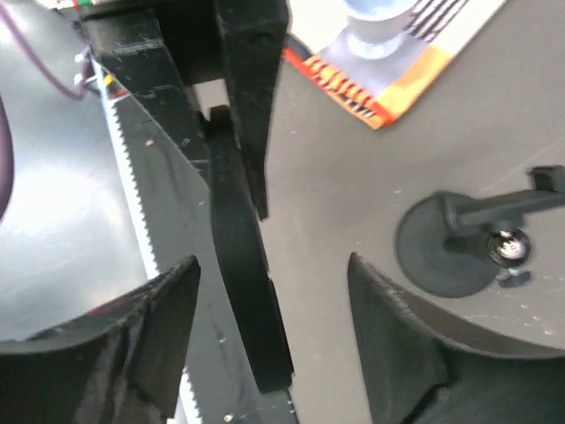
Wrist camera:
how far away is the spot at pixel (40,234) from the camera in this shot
Roughly 50.7 centimeters.
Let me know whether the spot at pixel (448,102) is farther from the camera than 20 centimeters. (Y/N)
Y.
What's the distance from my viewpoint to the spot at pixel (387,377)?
Roughly 9.9 centimeters.
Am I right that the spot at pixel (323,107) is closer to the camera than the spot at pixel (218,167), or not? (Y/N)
N.
